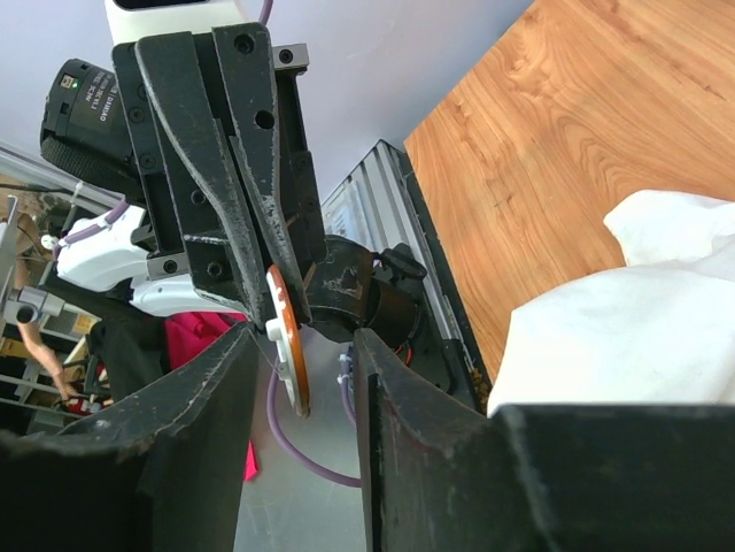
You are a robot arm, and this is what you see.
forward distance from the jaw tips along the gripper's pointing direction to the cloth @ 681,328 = 0.06 m
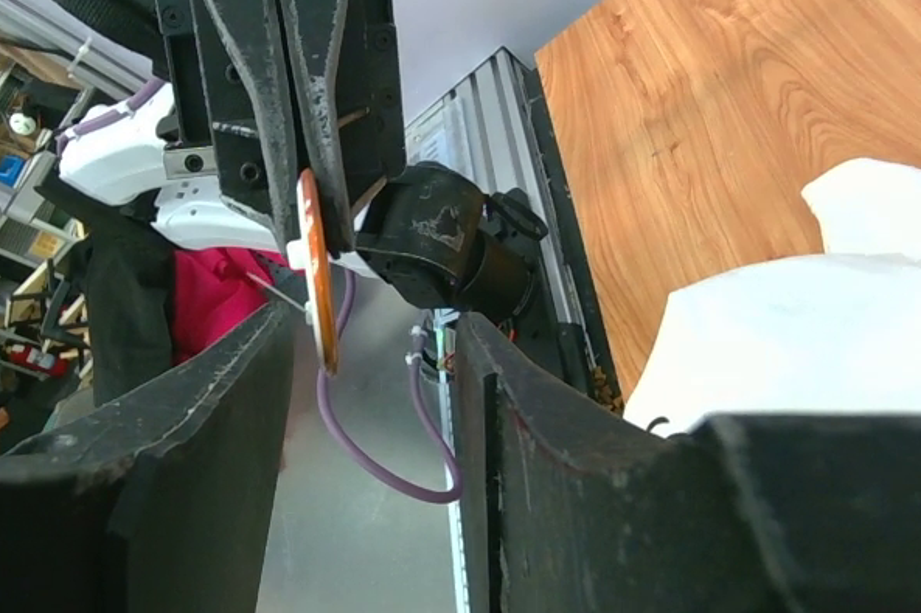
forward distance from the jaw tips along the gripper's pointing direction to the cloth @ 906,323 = 0.06 m
